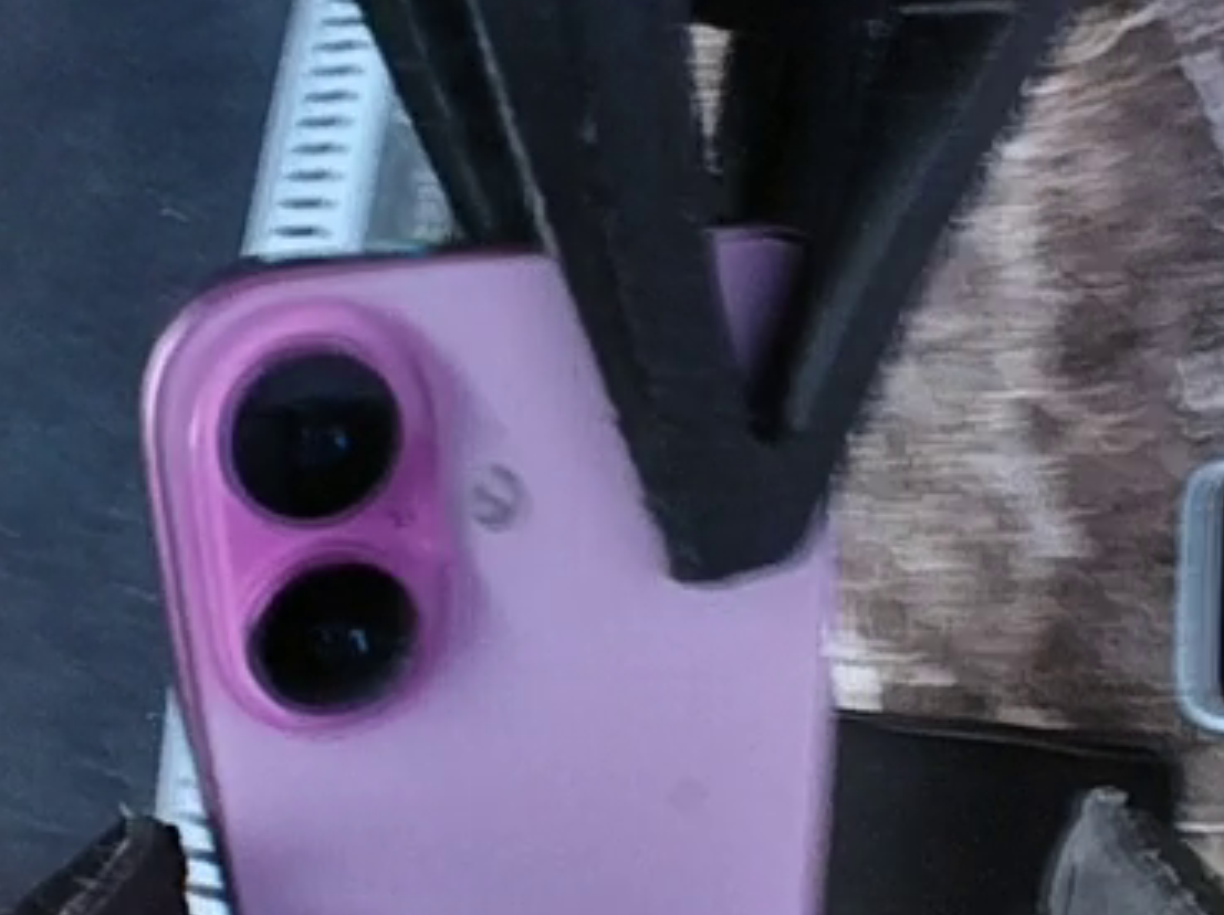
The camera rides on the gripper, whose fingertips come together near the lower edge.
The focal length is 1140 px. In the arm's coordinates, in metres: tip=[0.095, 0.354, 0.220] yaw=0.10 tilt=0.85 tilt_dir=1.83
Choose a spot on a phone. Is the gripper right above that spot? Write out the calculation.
Phone: at (512, 767)
Spot straight below the gripper: (657, 874)
Error right in the image ~ -0.012 m
Error up in the image ~ 0.012 m
Image right, in the arm's axes = (cos(yaw), sin(yaw)) = (cos(0.10), sin(0.10)) = (0.995, 0.100)
Image up, in the arm's axes = (-sin(yaw), cos(yaw)) = (-0.100, 0.995)
Move = error right * image right + error up * image up = -0.012 * (0.995, 0.100) + 0.012 * (-0.100, 0.995) = (-0.013, 0.011) m
New position = tip + move = (0.095, 0.354) + (-0.013, 0.011) = (0.082, 0.365) m
Length of the move = sqrt((-0.013)**2 + 0.011**2) = 0.017 m
Lined up (within 0.02 m)? 0.017 < 0.02, so yes
